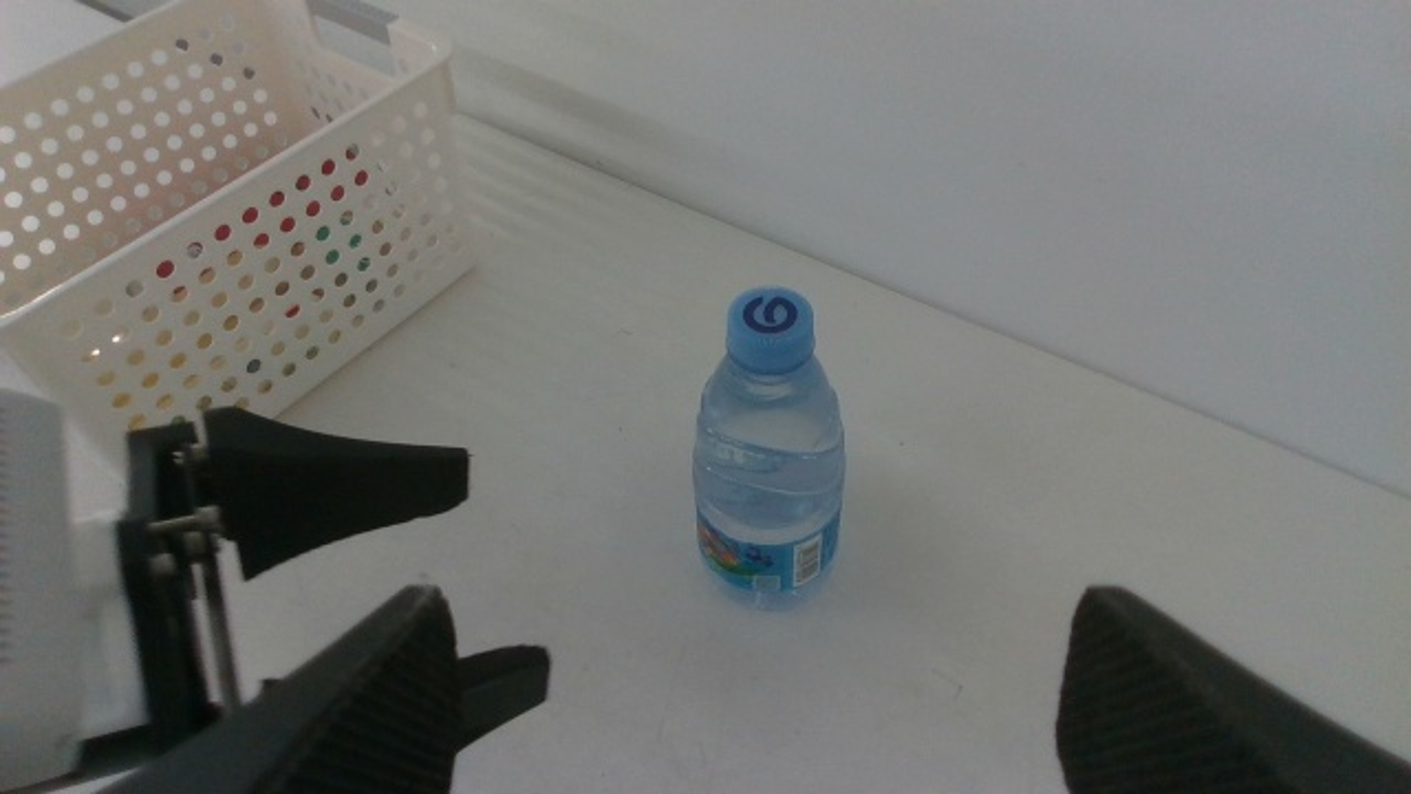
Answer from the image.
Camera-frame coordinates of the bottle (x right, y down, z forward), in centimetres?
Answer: (2.5, 2.7, 38.0)
